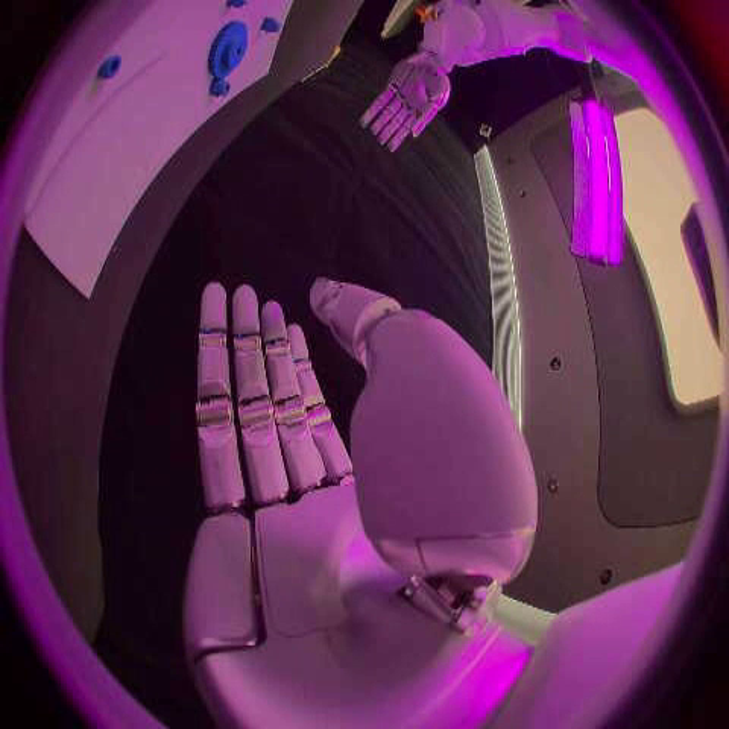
Operator: If I'm looking through this camera, how far away is the spot at x=392, y=280 (inches)? Roughly is fine. Spell it out.
Robot: thirty-seven inches
Operator: Quick one: depth of the spot at x=521, y=385 (inches)? Roughly is fine. Spell it out.
Robot: forty-eight inches
Operator: What depth would a depth sensor at the camera report for the spot at x=391, y=268 (inches)? Roughly is fine. Spell it out.
Robot: thirty-seven inches
